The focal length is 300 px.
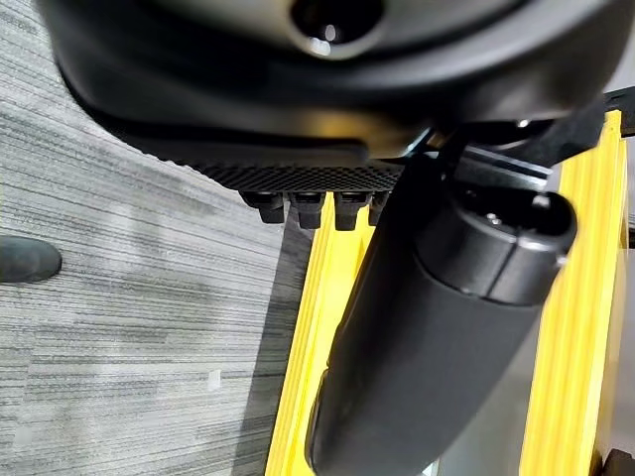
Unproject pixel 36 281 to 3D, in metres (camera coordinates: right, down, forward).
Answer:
(-0.423, 0.038, 0.431)

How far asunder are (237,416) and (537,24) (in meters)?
0.772

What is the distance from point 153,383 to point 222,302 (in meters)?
0.181

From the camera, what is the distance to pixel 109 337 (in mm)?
498

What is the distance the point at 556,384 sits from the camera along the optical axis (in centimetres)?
29.6

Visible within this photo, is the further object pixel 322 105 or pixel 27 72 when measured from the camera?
pixel 27 72

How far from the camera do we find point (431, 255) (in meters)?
0.054

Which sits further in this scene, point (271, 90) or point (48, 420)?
point (48, 420)

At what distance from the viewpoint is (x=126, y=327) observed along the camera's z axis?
514 mm

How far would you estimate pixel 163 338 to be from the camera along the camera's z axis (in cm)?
55.2

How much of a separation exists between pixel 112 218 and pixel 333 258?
372mm

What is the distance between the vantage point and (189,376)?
1.926 ft

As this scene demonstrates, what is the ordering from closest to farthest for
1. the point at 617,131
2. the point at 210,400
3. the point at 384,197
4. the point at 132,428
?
1. the point at 384,197
2. the point at 617,131
3. the point at 132,428
4. the point at 210,400

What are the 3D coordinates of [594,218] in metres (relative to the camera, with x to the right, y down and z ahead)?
(0.266, -0.036, 0.297)

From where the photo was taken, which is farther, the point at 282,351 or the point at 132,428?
the point at 282,351

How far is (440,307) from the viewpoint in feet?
0.184

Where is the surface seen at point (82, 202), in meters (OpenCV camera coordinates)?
(-0.379, -0.080, 0.462)

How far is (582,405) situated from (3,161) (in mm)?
746

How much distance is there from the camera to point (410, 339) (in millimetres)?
60

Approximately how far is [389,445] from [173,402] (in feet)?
2.064

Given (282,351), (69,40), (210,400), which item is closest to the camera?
(69,40)

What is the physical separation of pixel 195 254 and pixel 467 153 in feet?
1.954

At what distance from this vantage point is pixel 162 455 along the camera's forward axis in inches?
22.30
